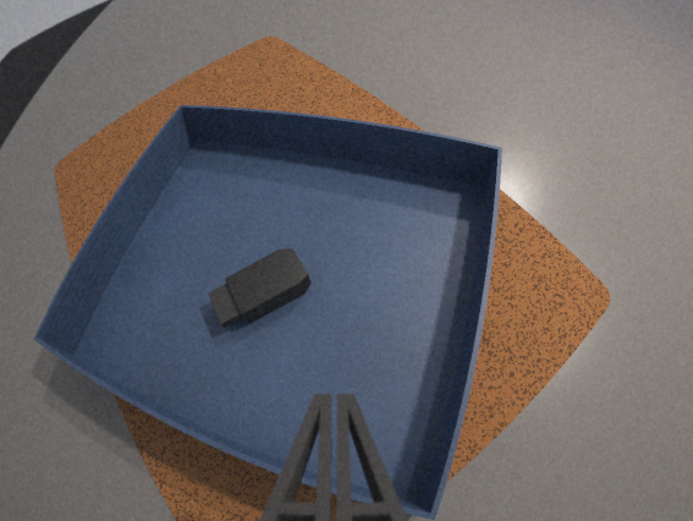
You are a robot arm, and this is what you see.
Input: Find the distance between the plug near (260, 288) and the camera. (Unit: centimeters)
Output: 19.1 centimeters.
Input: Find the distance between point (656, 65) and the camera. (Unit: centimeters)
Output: 31.3 centimeters.
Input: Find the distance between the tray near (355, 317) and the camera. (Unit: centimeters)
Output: 19.5 centimeters.
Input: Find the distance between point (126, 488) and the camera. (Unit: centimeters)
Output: 15.8 centimeters.
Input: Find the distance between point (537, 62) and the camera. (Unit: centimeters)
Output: 30.5 centimeters.
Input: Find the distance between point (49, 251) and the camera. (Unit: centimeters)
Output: 24.1 centimeters.
